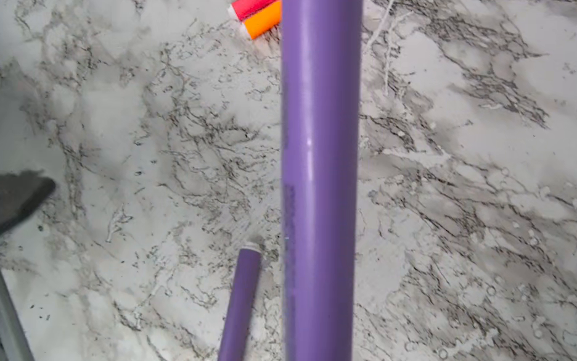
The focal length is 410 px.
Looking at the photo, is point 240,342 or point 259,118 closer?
point 240,342

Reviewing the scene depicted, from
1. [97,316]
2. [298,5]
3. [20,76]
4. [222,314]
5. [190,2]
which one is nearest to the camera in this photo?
[298,5]

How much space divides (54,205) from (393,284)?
11.71 inches

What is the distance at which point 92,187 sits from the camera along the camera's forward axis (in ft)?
1.226

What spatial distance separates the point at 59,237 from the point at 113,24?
8.45 inches

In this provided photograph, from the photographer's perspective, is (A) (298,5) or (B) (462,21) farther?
(B) (462,21)

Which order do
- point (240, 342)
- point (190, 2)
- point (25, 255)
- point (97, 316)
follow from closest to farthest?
point (240, 342) < point (97, 316) < point (25, 255) < point (190, 2)

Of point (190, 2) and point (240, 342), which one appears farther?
point (190, 2)

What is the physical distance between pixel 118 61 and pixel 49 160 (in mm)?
109

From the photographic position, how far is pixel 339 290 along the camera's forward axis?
0.078 meters

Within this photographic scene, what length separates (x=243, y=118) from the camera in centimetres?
35.4

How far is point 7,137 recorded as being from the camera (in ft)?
1.417

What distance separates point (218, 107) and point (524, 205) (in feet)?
0.824

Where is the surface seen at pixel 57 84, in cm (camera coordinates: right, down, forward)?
(-22.9, -8.9, 44.0)

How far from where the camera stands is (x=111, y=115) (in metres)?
0.401

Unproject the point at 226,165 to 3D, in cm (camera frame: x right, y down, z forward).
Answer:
(-4.9, -1.1, 34.1)

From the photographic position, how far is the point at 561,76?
28.3cm

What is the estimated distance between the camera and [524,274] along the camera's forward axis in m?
0.242

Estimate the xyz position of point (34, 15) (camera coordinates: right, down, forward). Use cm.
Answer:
(-28.3, -17.2, 49.8)

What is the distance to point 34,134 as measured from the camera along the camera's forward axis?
0.423m

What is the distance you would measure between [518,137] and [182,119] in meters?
0.271

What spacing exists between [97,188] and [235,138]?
0.421 feet

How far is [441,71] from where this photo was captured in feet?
1.028
